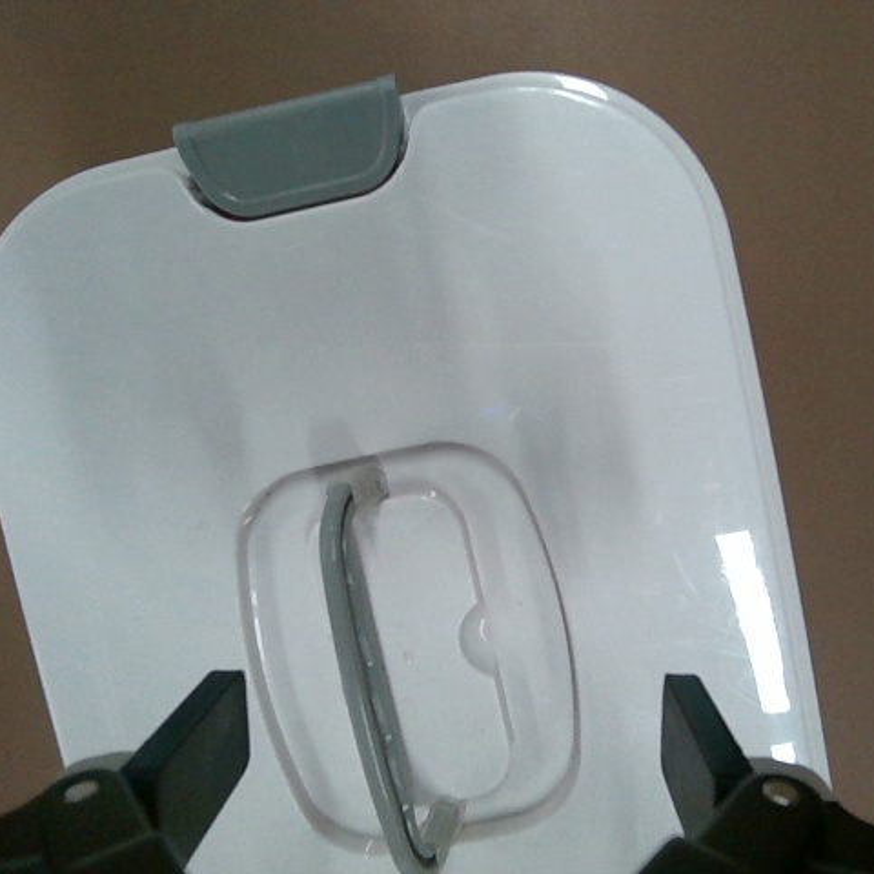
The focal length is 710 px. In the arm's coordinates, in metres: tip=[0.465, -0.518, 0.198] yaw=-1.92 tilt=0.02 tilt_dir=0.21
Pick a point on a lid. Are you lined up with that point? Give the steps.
Lid: pixel (490, 341)
Going straight down, the gripper lands at: (467, 638)
Error right in the image ~ 0.008 m
Error up in the image ~ 0.088 m
Image right, in the arm's axes = (cos(yaw), sin(yaw)) = (cos(-1.92), sin(-1.92)) = (-0.342, -0.940)
Image up, in the arm's axes = (-sin(yaw), cos(yaw)) = (0.940, -0.342)
Move = error right * image right + error up * image up = 0.008 * (-0.342, -0.940) + 0.088 * (0.940, -0.342) = (0.080, -0.038) m
Target = tip + move = (0.465, -0.518) + (0.080, -0.038) = (0.545, -0.556) m
Distance to move = sqrt(0.080**2 + (-0.038)**2) = 0.089 m
Lined up (within 0.02 m)? 0.089 >= 0.02, so no
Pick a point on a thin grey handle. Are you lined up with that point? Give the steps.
Thin grey handle: pixel (417, 847)
Going straight down, the gripper lands at: (467, 638)
Error right in the image ~ -0.016 m
Error up in the image ~ -0.063 m
Image right, in the arm's axes = (cos(yaw), sin(yaw)) = (cos(-1.92), sin(-1.92)) = (-0.342, -0.940)
Image up, in the arm's axes = (-sin(yaw), cos(yaw)) = (0.940, -0.342)
Move = error right * image right + error up * image up = -0.016 * (-0.342, -0.940) + (-0.063) * (0.940, -0.342) = (-0.054, 0.037) m
Target = tip + move = (0.465, -0.518) + (-0.054, 0.037) = (0.411, -0.481) m
Distance to move = sqrt((-0.054)**2 + 0.037**2) = 0.065 m
Lined up (within 0.02 m)? 0.065 >= 0.02, so no
